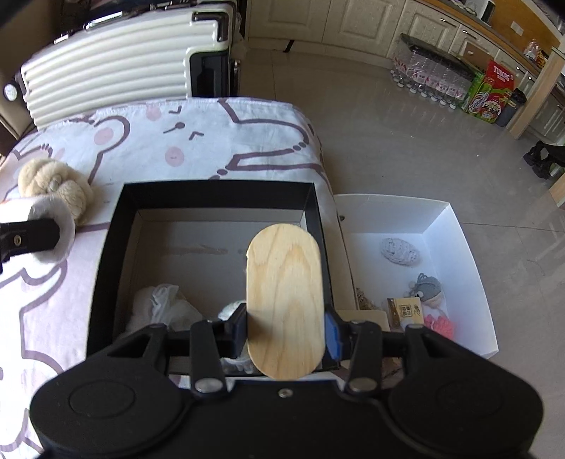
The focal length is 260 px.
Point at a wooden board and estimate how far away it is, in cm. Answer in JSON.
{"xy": [285, 293], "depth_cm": 12.6}
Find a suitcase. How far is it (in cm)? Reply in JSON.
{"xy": [165, 50], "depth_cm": 31.8}
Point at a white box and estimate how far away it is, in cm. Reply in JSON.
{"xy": [428, 224], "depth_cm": 50.7}
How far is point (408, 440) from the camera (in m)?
0.037
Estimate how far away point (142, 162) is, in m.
0.329
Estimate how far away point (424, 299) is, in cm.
43.9
